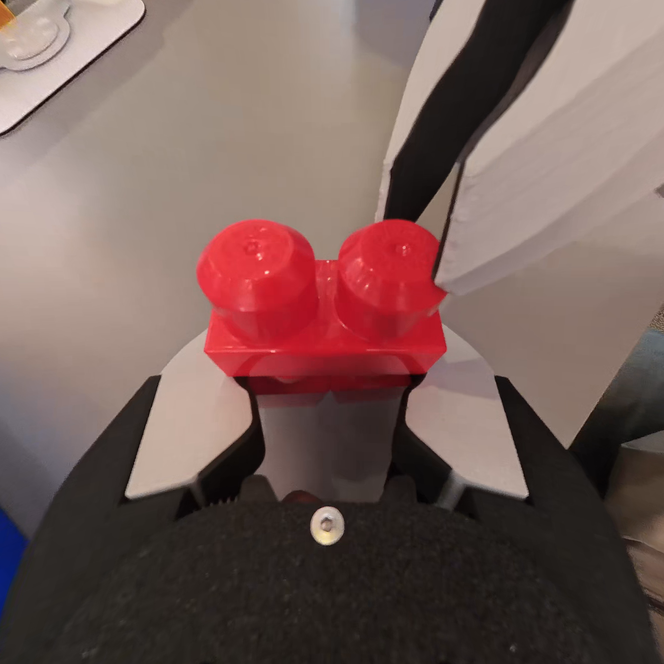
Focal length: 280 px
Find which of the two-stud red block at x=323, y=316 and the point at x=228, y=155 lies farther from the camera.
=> the point at x=228, y=155
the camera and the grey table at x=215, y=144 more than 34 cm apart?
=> nope
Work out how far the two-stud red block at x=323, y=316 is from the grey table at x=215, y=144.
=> 25.1 cm
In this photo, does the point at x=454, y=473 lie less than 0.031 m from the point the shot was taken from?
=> nope
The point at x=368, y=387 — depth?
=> 10.7 cm
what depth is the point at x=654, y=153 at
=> 3.4 cm
